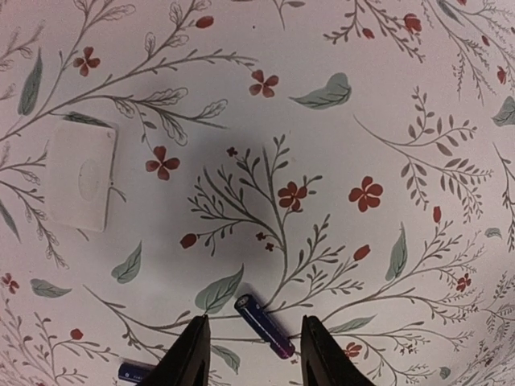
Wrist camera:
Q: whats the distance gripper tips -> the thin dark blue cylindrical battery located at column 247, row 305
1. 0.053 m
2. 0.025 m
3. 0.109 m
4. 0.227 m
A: 2.
